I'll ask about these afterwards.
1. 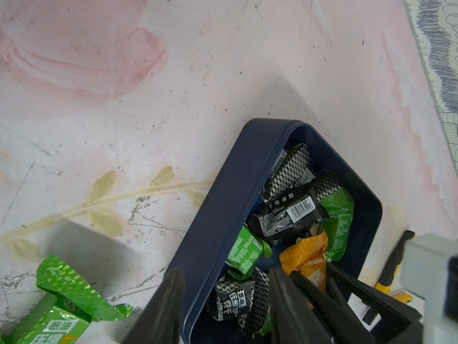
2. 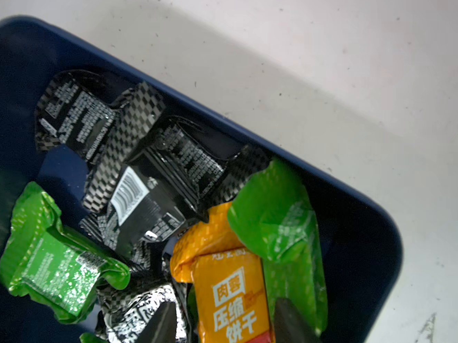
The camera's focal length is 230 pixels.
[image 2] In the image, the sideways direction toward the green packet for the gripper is left.
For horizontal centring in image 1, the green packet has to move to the left.
